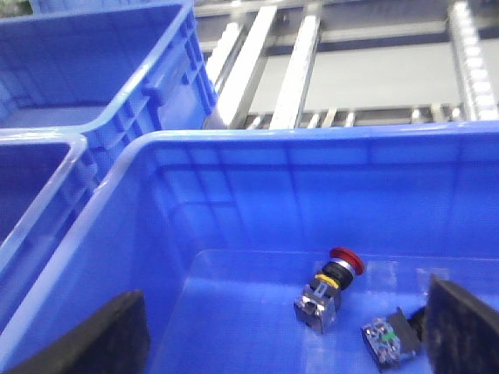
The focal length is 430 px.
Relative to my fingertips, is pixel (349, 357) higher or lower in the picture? lower
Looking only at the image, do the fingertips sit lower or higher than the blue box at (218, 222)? lower
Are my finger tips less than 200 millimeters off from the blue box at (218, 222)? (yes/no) no
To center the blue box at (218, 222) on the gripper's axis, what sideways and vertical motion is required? left: 67 millimeters; down: 112 millimeters
